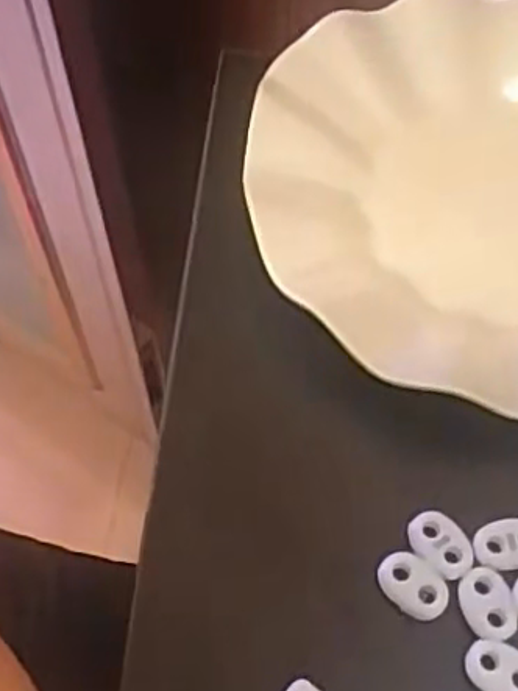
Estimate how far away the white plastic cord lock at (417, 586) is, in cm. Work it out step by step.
Edges: (385, 558), (441, 615)
Physical size ~ 2.4 cm
Size in pixels = sqrt((441 - 385)**2 + (615 - 558)**2) = 80 px
Focal length ~ 930 px
Depth = focal length * physical size / size in pixels = 930 * 2.4 / 80 = 27.9 cm
